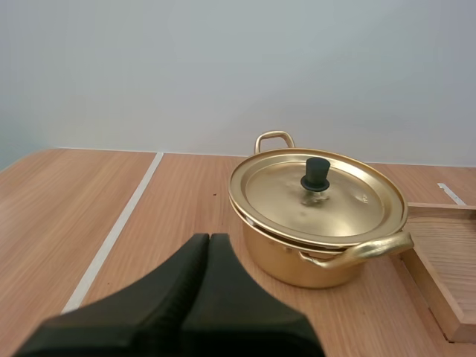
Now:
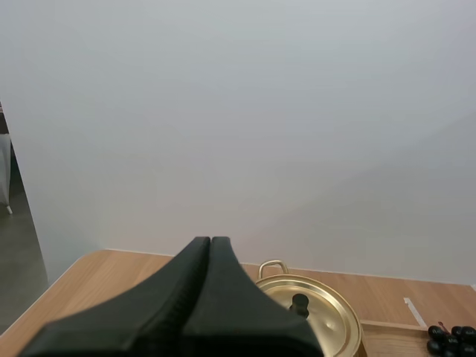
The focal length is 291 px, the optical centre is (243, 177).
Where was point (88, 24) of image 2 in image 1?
out of view
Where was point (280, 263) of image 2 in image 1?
[283, 135]
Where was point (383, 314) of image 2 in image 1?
[415, 199]
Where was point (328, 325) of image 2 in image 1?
[358, 197]
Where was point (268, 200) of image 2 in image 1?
[265, 61]
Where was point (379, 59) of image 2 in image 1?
out of view
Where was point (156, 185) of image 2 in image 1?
[109, 47]
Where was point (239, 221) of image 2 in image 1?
[226, 95]
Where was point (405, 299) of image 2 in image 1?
[440, 184]
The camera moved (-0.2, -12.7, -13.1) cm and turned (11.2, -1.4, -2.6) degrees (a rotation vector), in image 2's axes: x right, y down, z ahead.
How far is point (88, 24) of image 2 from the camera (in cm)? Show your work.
Match in image 1: out of view, so can't triangulate
Depth by eye ≈ 46.9 cm
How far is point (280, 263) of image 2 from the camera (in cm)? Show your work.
Match in image 1: (283, 135)
Lens distortion: small
With the camera's turn undone = (283, 135) rotated by (-11.2, 1.4, 2.6) degrees = (290, 194)
Parallax in y = 194 - 263 = -69 px
Pixels from centre = 194 - 177 = 17 px
Depth = (focal length · move down - pixels from centre · move ahead) / parallax = (291 · (-12.7) - 17 · (-13.1)) / (-69) = (-3695.7 - (-222.7)) / (-69) = -3473 / (-69) = 50.3 cm
